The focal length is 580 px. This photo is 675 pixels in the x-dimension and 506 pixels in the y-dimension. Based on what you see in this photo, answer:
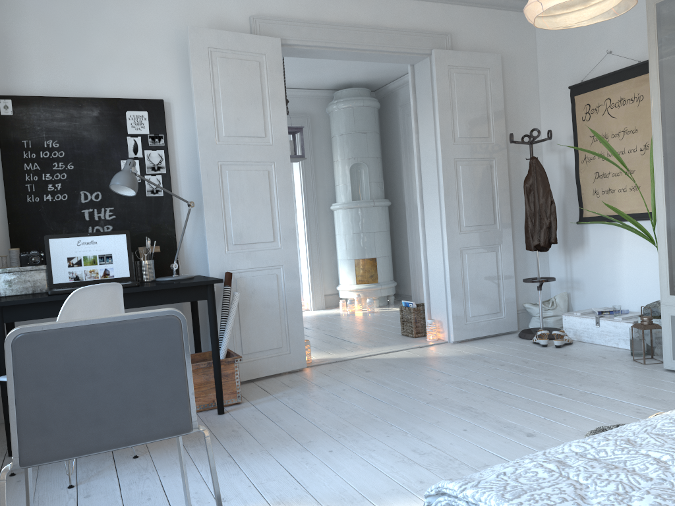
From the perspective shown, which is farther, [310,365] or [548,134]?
[548,134]

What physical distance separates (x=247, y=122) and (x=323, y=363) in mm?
1811

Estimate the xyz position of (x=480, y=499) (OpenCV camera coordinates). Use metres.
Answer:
(0.19, 0.32, 0.79)

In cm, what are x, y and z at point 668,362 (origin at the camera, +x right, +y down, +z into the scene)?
(195, 58, 344)

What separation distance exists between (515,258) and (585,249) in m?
0.56

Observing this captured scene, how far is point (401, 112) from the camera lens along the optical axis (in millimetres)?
7297

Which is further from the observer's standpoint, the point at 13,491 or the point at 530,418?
the point at 530,418

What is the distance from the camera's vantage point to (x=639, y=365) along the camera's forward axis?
11.9ft

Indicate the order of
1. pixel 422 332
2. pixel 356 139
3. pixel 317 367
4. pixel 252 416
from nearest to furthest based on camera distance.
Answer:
pixel 252 416 < pixel 317 367 < pixel 422 332 < pixel 356 139

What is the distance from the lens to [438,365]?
404 cm

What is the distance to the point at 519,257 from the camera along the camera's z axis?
16.7ft

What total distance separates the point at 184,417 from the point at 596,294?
4074 millimetres

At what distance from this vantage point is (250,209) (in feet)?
12.9

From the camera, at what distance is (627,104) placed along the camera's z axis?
4.33 m

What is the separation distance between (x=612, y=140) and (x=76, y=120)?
381 cm

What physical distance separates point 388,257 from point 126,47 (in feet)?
14.2

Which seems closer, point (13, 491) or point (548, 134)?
point (13, 491)

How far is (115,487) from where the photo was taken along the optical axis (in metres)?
2.37

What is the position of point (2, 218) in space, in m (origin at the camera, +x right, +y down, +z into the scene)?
(-1.98, -0.27, 3.45)

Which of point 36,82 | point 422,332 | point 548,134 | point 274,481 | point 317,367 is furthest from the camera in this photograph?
point 422,332

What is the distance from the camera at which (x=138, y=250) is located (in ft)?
11.7

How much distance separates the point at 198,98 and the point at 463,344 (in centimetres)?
272

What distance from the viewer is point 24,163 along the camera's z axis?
3445mm
